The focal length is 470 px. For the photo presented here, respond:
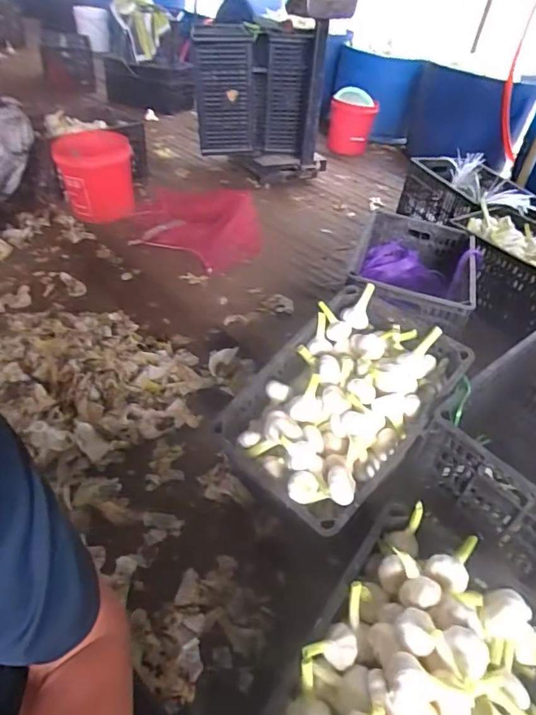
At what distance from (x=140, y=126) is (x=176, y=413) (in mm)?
1179

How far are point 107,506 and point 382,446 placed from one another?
55.3cm

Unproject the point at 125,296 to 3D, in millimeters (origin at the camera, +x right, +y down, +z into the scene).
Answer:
(-437, -186, 1442)

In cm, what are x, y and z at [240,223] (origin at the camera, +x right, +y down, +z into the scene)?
(-8.7, -42.7, 150.0)

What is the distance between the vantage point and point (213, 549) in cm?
90.5

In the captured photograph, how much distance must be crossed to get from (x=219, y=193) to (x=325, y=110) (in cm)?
110.0

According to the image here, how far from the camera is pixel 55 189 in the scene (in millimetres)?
1564

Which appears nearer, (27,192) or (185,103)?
(27,192)

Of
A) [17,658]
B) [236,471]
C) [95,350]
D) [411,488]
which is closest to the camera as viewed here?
[17,658]

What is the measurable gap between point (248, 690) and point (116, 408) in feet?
1.950

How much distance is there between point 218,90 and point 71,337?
1080 millimetres

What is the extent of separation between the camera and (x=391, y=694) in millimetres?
543

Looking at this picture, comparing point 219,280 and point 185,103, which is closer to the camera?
point 219,280

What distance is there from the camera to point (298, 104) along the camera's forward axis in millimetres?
1790

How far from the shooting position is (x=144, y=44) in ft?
6.605

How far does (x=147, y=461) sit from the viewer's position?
103.5 centimetres

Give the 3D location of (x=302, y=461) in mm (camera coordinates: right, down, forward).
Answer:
(60, 177, 802)

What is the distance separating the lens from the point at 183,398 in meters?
1.152

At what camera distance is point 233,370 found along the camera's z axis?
1.207 metres

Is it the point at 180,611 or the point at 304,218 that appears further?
the point at 304,218

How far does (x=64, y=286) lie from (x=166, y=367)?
50.9cm

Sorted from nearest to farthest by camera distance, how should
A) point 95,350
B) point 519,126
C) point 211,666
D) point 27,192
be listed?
point 211,666, point 95,350, point 27,192, point 519,126

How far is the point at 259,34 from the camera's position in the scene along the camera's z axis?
5.310 feet
